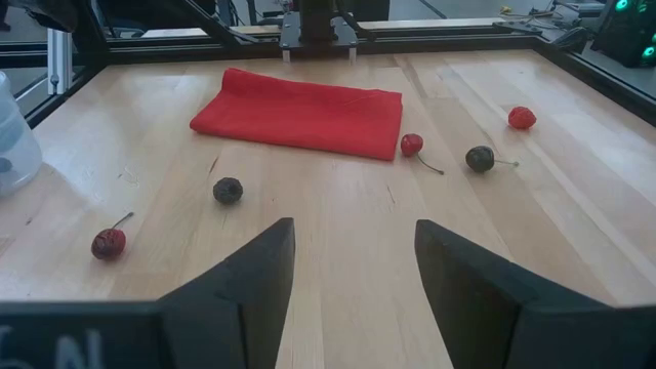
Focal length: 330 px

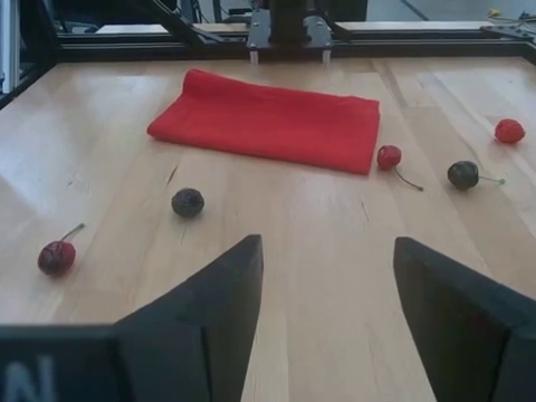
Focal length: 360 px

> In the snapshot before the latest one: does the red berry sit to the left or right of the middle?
right
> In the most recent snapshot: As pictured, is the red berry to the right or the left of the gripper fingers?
left
